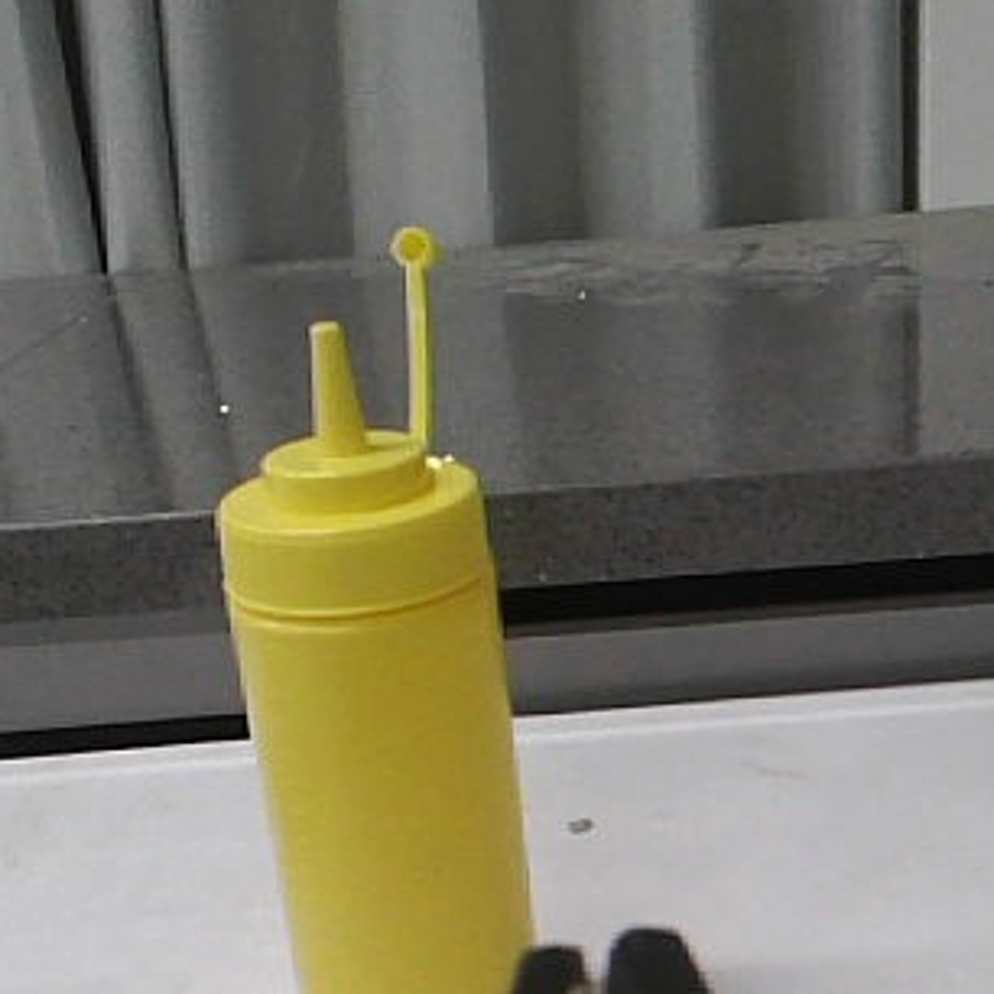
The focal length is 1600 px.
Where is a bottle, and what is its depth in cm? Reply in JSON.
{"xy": [355, 547], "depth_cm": 34.1}
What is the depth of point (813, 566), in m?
0.64
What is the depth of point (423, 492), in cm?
36.3
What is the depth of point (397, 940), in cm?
37.3
